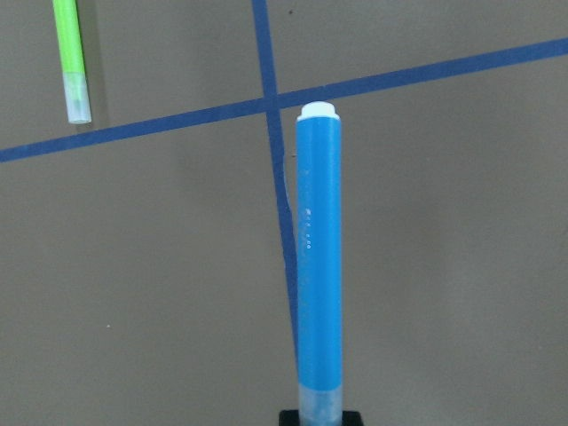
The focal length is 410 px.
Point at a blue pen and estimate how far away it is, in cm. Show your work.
Position in the image: (318, 126)
Edge pixels: (297, 264), (340, 263)
Apparent size = sqrt((340 - 297)^2 + (264 - 263)^2) = 43 px
True size: about 1.4 cm
Depth = focal length * true size / apparent size = 410 * 1.4 / 43 = 13.3 cm
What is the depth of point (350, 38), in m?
0.27
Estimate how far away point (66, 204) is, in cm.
32.1
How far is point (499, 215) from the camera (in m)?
0.26
